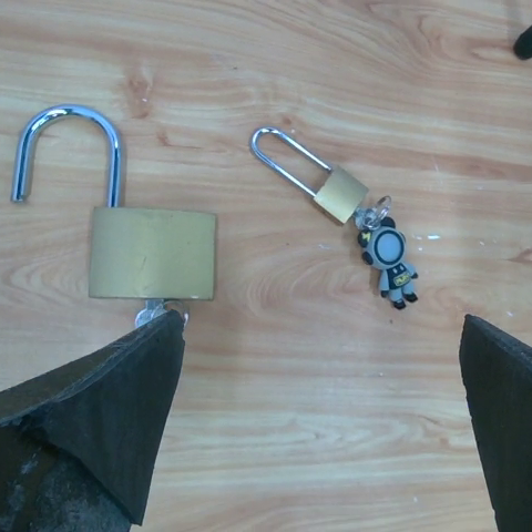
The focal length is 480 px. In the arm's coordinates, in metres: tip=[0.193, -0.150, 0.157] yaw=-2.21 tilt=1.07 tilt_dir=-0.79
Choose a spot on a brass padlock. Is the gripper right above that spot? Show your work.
Brass padlock: pixel (151, 243)
Where the gripper would land: (253, 336)
Error right in the picture ≈ -0.061 m
Error up in the picture ≈ 0.049 m
Picture right, in the arm's axes = (cos(yaw), sin(yaw)) = (cos(-2.21), sin(-2.21)) = (-0.597, -0.803)
Picture up, in the arm's axes = (-sin(yaw), cos(yaw)) = (0.803, -0.597)
Move = error right * picture right + error up * picture up = -0.061 * (-0.597, -0.803) + 0.049 * (0.803, -0.597) = (0.076, 0.020) m
Goal = tip + move = (0.193, -0.150) + (0.076, 0.020) = (0.269, -0.130) m
Length of the move = sqrt(0.076^2 + 0.020^2) = 0.079 m
Lined up (within 0.02 m)? 0.079 >= 0.02, so no
